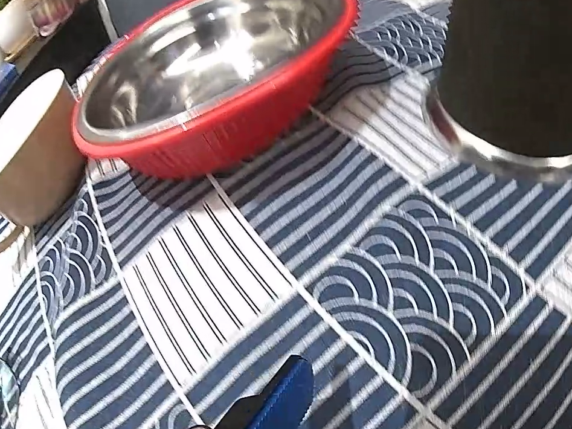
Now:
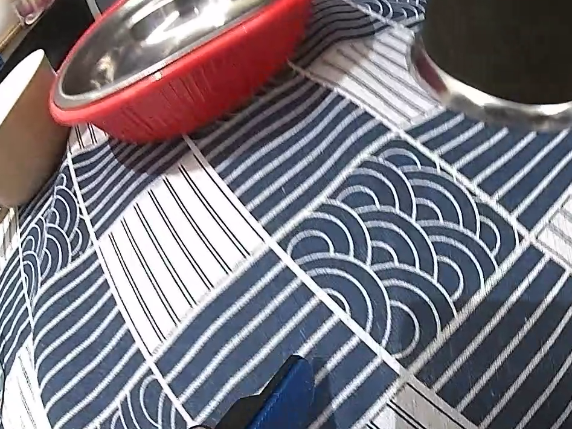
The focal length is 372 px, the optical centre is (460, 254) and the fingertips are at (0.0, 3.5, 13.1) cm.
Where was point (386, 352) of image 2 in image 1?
[407, 390]
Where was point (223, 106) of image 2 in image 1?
[248, 149]
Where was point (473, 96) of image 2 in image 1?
[482, 147]
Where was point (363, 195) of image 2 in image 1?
[385, 246]
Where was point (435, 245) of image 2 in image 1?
[450, 294]
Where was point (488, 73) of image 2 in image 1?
[498, 124]
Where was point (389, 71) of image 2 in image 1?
[406, 121]
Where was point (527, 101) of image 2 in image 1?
[534, 154]
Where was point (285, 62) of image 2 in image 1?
[306, 107]
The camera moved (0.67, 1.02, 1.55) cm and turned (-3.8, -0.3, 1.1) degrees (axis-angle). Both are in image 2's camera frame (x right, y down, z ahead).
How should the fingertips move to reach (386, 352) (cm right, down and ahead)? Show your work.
In image 1: (407, 390)
Lens distortion: small
With the camera's turn undone = (407, 390) rotated by (3.8, 0.3, -1.1) degrees = (412, 364)
Parallax in x = 412 - 386 = 26 px
Pixels from centre = 412 - 460 = -48 px
Depth = (focal length * move right - pixels from centre * move ahead) / parallax = (372 * 0.67 - (-48) * 1.55) / 26 = (249.24 - (-74.4)) / 26 = 323.64 / 26 = 12.4 cm
Right of the camera ~ -2.6 cm
Down from the camera ~ 3.4 cm
From the fingertips = (right, down, depth) - fingertips = (-2.6, 3.4, 12.4) - (0.0, 3.5, 13.1) = (-2.6, -0.1, -0.7) cm
Between the fingers? maybe
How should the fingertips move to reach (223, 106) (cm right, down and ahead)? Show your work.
In image 1: (248, 149)
Lens distortion: too large to triangulate
Depth by eye ~ 14.2 cm
Right of the camera ~ -11.4 cm
Down from the camera ~ -7.2 cm
From the fingertips = (right, down, depth) - fingertips = (-11.4, -7.2, 14.2) - (0.0, 3.5, 13.1) = (-11.4, -10.7, 1.1) cm
Between the fingers? no
